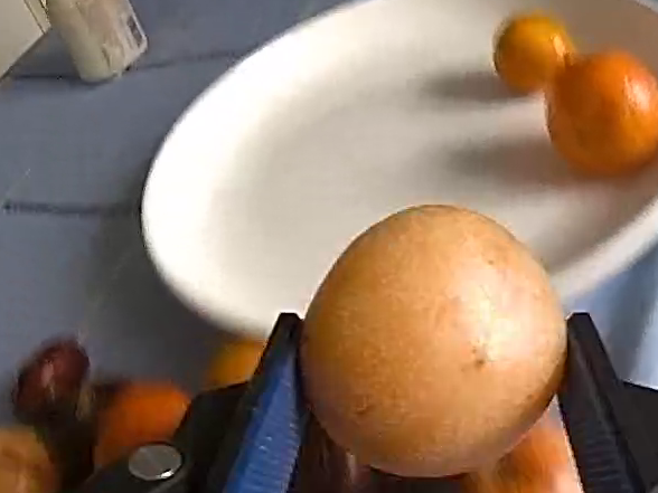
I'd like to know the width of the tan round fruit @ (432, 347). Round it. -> 5 cm
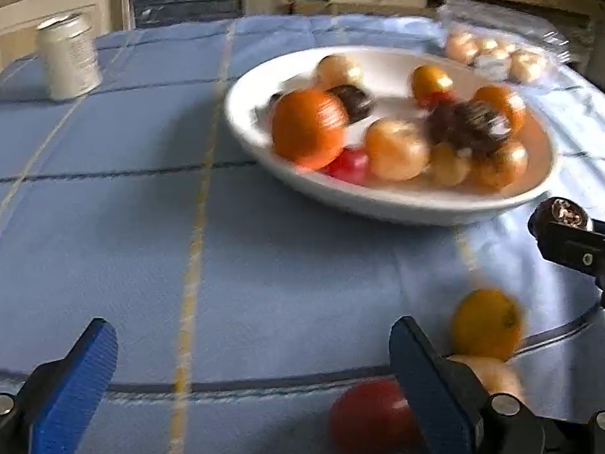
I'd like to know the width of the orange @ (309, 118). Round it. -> 4 cm
